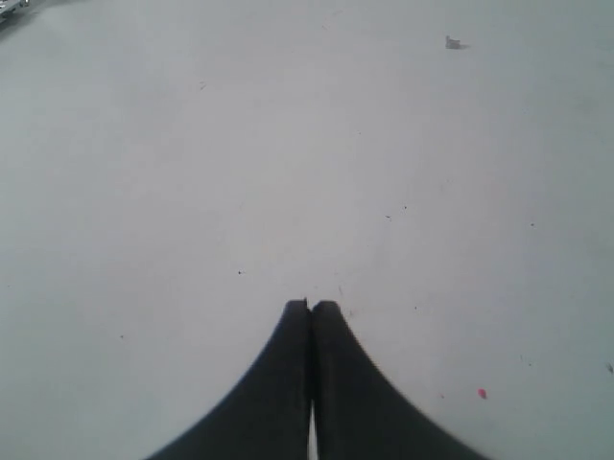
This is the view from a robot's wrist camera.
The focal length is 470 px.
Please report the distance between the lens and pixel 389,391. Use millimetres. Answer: 78 mm
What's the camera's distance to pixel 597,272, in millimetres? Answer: 289 mm
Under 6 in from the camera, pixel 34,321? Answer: Nope
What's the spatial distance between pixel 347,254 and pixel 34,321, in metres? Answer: 0.20 m
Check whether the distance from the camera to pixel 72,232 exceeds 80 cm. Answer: Nope
